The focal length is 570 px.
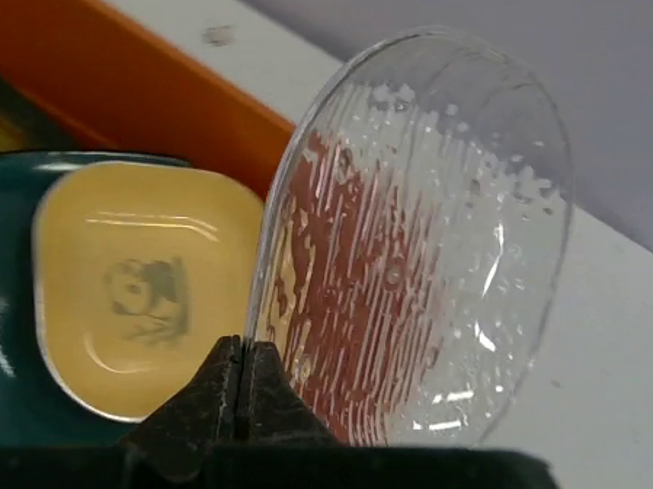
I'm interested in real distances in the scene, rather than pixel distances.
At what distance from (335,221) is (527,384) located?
46.2 centimetres

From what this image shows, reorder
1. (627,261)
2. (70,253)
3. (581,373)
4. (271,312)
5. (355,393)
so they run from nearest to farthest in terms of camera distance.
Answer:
(271,312)
(355,393)
(70,253)
(581,373)
(627,261)

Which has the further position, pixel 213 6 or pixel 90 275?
pixel 213 6

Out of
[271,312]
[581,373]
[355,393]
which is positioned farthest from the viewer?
[581,373]

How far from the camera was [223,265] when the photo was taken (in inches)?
13.45

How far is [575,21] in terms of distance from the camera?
50.2cm

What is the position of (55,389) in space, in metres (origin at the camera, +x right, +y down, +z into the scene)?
(-0.132, 0.071, 0.263)

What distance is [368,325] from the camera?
18.4 cm

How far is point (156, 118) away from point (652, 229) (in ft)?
1.954

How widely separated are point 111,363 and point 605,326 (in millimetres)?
547

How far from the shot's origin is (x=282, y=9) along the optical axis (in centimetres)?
56.7

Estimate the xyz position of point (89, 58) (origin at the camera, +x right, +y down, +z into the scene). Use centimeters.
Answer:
(-13.5, -10.6, 32.1)

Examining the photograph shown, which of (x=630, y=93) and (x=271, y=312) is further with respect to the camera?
(x=630, y=93)

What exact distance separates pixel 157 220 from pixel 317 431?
25.7cm

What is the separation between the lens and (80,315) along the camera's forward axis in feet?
0.925

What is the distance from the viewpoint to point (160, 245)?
1.069 feet

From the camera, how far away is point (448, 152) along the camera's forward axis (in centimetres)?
18.3

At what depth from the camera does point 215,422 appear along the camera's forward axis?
87mm

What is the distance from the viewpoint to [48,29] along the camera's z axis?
12.31 inches

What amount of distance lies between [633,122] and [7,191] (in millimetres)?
546

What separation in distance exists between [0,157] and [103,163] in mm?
52

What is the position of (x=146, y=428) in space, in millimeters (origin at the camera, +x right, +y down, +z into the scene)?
(-28, 29, 85)

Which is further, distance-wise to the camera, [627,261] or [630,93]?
[627,261]
